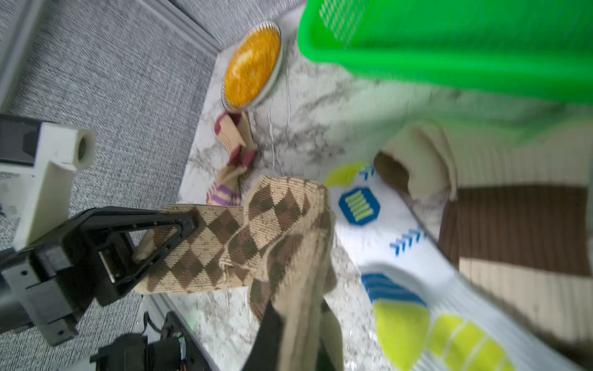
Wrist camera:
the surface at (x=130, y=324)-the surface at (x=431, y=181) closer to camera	the surface at (x=431, y=181)
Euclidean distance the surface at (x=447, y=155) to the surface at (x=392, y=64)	10.5 centimetres
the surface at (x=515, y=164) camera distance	19.0 centimetres
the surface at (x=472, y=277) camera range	19.2 centimetres
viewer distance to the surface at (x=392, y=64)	20.3 centimetres
